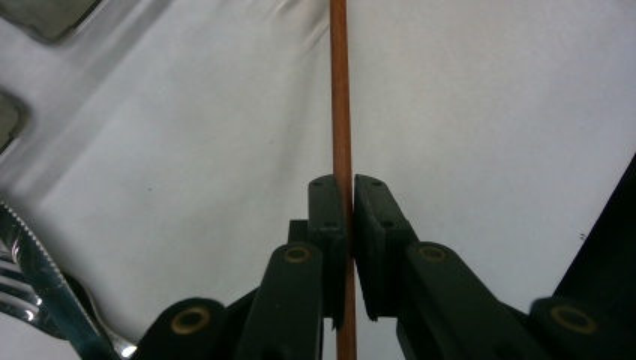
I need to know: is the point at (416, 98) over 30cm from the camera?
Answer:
nope
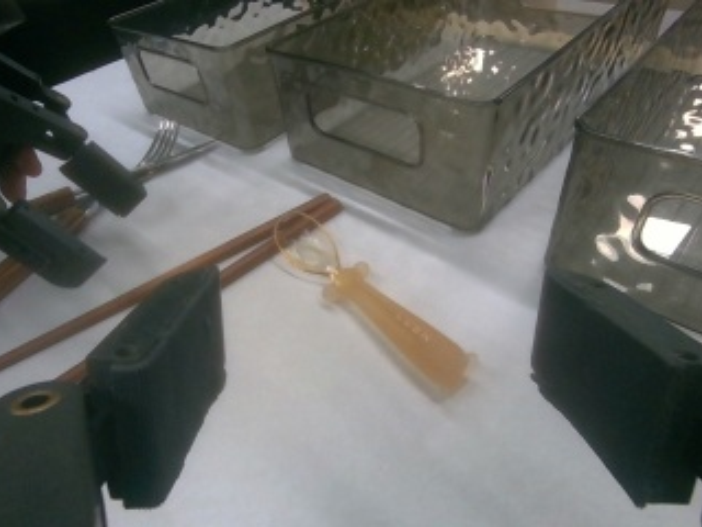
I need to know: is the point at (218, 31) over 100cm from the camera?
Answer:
nope
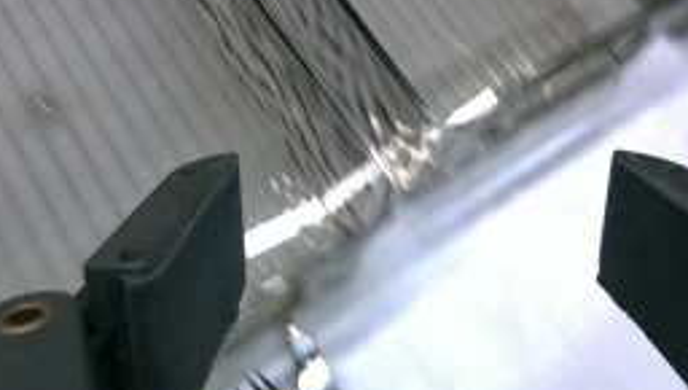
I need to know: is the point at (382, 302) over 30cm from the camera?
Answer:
nope
